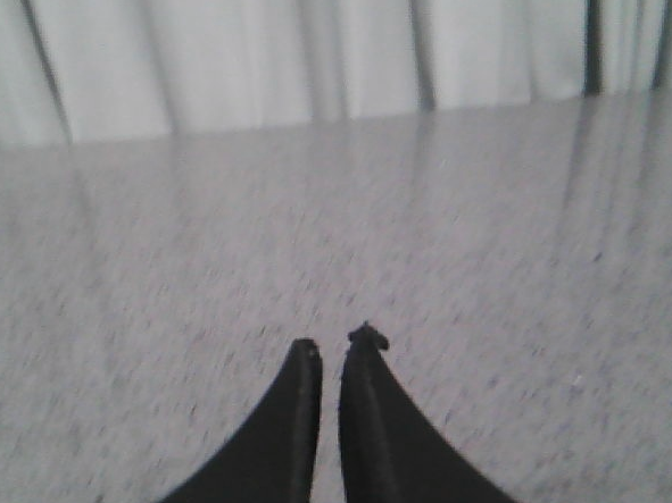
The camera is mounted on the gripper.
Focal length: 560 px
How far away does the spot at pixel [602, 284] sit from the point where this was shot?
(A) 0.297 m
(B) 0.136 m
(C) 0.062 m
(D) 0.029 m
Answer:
(A)
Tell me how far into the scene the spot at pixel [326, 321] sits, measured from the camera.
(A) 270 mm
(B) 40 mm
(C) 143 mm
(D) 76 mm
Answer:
(A)
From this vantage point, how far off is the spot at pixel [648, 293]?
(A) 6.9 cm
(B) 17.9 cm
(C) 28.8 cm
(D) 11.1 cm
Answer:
(C)
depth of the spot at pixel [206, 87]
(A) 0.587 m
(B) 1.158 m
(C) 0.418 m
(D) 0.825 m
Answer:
(A)
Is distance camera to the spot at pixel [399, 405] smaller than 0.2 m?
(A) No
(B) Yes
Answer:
(B)
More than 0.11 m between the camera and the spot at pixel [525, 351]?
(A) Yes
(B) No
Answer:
(A)
